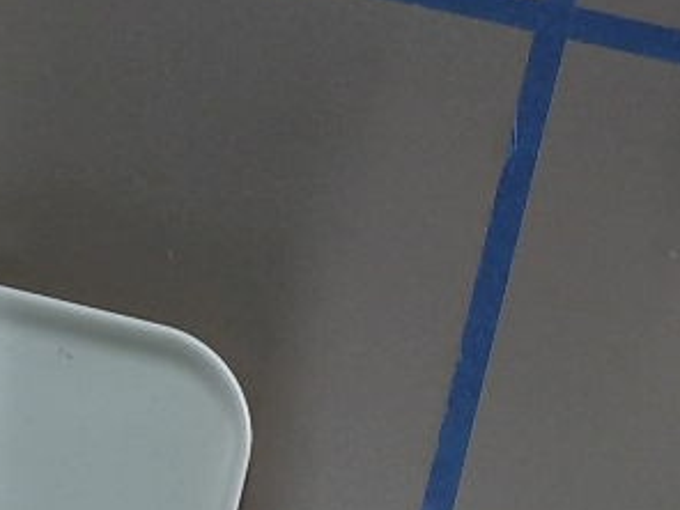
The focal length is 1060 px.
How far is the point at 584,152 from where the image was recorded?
1.102 ft

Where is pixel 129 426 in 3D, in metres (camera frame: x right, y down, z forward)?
(-0.067, 0.055, 0.338)

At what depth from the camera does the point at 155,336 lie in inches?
13.26

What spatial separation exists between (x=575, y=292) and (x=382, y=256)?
0.063 m

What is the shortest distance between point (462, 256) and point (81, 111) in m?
0.130

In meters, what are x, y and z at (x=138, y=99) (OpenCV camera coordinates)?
(-0.064, -0.049, 0.343)

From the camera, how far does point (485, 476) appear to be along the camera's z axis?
1.105 ft

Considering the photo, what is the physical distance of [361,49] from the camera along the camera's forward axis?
0.339 metres

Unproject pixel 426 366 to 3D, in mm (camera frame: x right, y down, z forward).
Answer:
(28, 36, 338)

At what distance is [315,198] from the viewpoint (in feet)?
1.115

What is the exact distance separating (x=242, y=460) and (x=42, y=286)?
85 millimetres

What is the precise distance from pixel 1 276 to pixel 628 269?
201 mm

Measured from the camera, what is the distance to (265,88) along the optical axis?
0.341 metres

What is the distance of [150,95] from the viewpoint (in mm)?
343

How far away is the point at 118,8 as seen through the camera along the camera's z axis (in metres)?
0.343

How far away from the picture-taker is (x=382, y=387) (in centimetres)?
33.8

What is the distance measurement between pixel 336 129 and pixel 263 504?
0.123m

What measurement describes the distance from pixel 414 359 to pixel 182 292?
7.7 centimetres
